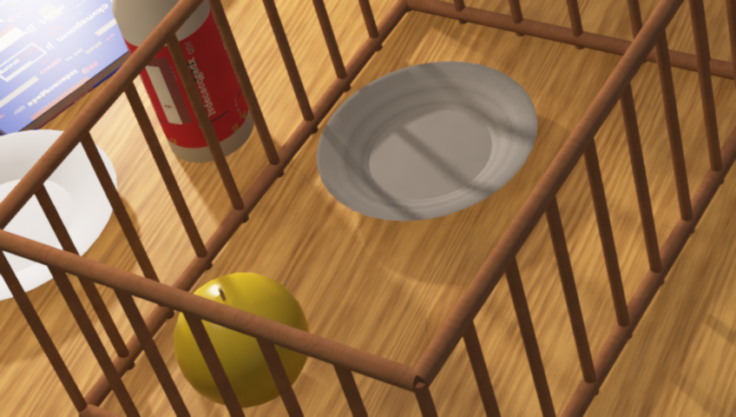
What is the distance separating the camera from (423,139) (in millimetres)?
1256

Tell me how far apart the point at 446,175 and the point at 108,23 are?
1.137ft

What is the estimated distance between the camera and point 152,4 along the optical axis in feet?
3.943

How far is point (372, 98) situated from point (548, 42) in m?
0.136

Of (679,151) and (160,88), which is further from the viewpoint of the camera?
(160,88)

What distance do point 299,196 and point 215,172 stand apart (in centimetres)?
7.4

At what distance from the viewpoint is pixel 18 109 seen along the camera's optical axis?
1.373m

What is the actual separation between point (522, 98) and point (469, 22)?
11.3cm

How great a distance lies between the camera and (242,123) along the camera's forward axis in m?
1.294

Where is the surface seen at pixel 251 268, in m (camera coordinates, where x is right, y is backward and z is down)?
(-0.079, -1.214, 0.040)

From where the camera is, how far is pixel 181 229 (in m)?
1.255

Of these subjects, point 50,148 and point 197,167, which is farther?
point 197,167

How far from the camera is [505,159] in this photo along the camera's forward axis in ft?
3.977

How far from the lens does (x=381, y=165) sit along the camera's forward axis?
1248 mm

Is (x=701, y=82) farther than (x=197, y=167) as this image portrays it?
No

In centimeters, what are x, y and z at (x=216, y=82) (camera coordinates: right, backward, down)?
(-10.6, -125.7, -8.8)

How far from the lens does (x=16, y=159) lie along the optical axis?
1.332 m

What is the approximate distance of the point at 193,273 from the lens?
1.206 meters

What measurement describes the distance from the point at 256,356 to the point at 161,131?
1.003 feet

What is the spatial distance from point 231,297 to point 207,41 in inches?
8.82

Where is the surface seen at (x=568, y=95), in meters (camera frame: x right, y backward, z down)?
(0.140, -1.259, -0.079)
